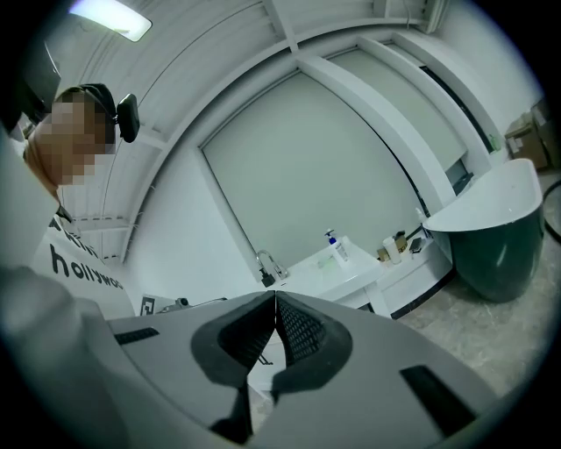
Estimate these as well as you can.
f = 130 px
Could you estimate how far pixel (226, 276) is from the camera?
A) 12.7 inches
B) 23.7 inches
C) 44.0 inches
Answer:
C) 44.0 inches
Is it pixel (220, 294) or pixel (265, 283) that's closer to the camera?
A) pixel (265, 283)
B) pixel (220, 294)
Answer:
A) pixel (265, 283)
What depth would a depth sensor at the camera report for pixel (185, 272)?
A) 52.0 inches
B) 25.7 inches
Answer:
A) 52.0 inches
